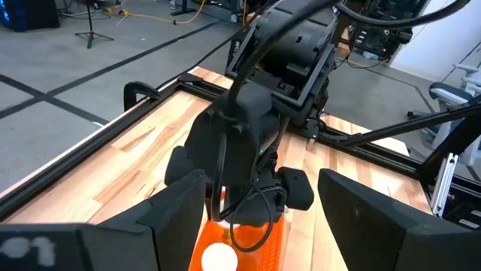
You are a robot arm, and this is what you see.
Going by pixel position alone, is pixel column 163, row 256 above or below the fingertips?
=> Below
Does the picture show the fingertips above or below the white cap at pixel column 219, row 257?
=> Above
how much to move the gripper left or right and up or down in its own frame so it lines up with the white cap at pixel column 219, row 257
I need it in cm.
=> Left: 3.9 cm, down: 18.9 cm
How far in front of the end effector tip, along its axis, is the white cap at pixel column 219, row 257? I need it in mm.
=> 138 mm
